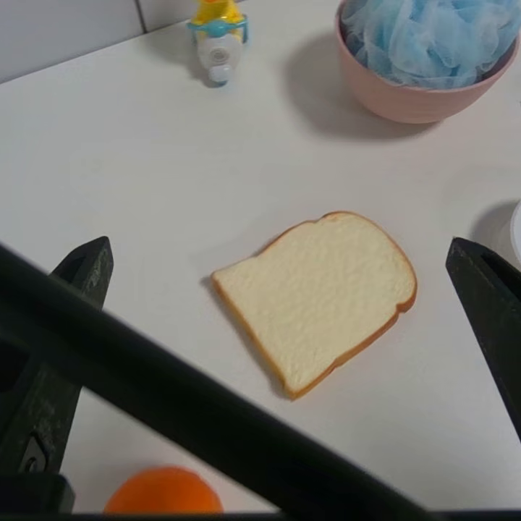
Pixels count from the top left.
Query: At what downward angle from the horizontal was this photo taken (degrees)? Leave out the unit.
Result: 64
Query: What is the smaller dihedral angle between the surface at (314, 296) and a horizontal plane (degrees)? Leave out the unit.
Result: 0
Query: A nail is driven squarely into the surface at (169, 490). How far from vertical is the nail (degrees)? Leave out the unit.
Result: 32
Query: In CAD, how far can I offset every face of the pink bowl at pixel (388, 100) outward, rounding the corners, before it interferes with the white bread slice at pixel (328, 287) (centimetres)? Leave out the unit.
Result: 9.2
